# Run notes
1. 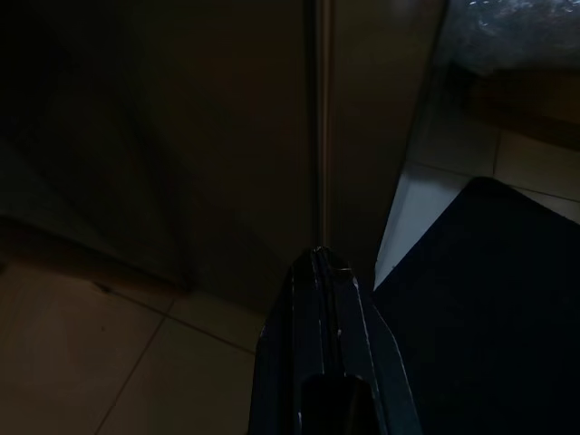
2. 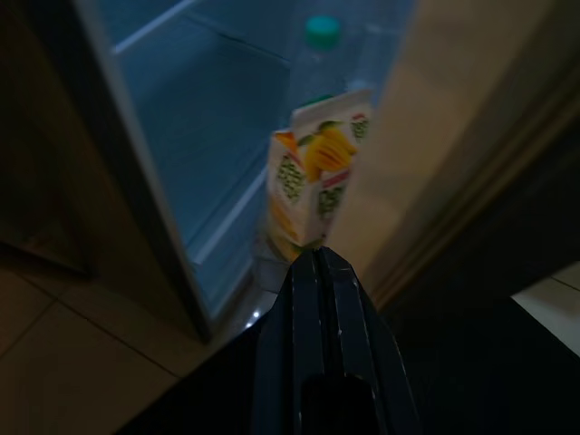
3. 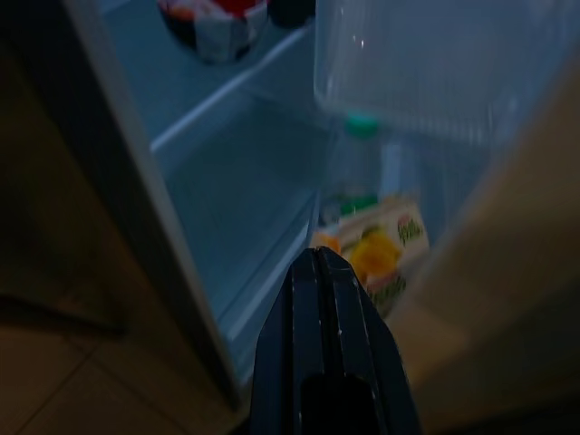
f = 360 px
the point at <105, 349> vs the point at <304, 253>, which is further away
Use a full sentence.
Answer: Out of the point at <105, 349> and the point at <304, 253>, the one further from the camera is the point at <105, 349>.
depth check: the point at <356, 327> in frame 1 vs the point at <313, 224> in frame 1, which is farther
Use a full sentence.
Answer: Given the point at <356, 327> in frame 1 and the point at <313, 224> in frame 1, the farther one from the lens is the point at <313, 224> in frame 1.
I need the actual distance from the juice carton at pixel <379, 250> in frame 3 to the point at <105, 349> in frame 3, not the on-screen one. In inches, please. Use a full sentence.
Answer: The actual distance between the juice carton at pixel <379, 250> in frame 3 and the point at <105, 349> in frame 3 is close to 29.4 inches.
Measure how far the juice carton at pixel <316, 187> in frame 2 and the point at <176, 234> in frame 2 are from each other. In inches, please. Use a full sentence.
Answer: The juice carton at pixel <316, 187> in frame 2 and the point at <176, 234> in frame 2 are 6.2 inches apart.
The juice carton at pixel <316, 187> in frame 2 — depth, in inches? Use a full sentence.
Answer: The camera sees the juice carton at pixel <316, 187> in frame 2 at a depth of 11.5 inches.
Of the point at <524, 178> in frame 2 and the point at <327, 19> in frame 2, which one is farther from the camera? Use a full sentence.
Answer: Of the point at <327, 19> in frame 2 and the point at <524, 178> in frame 2, the one with the larger depth is the point at <327, 19> in frame 2.
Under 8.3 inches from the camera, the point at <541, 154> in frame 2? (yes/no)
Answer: yes
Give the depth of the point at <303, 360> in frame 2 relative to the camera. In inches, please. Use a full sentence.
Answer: Looking through the camera, the point at <303, 360> in frame 2 is about 2.6 inches away.
